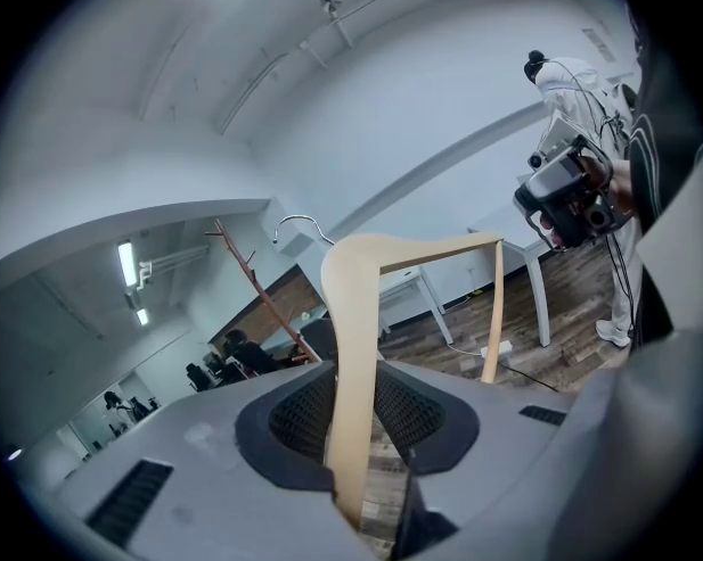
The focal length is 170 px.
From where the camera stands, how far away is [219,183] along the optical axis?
1150 mm

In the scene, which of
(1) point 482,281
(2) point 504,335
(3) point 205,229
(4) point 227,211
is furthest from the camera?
(3) point 205,229

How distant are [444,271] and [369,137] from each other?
1499 mm

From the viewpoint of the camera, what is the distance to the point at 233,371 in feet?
12.010

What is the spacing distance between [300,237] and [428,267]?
1377 mm

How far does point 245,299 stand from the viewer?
2762 millimetres

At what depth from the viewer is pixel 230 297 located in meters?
2.899

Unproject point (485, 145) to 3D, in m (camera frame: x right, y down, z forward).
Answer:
(1.227, -1.228, 1.071)

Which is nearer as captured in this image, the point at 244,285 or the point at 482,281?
the point at 482,281

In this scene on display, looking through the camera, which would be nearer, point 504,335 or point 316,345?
point 504,335

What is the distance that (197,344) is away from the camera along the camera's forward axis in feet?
13.370

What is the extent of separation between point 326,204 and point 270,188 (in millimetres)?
699

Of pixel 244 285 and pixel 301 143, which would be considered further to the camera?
pixel 244 285

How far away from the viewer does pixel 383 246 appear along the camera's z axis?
137mm

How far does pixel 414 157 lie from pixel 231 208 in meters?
1.720

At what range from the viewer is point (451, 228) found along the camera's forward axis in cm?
148.3

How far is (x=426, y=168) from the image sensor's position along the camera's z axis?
134.0cm

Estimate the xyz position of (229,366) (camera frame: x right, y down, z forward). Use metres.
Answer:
(-3.153, 2.266, 3.637)

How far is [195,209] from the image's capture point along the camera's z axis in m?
0.991

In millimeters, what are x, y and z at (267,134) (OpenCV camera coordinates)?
(-979, -1699, 1511)

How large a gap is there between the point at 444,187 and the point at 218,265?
361.6 cm

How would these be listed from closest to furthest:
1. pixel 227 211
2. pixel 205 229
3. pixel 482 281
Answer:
pixel 227 211, pixel 482 281, pixel 205 229

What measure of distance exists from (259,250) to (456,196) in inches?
96.97
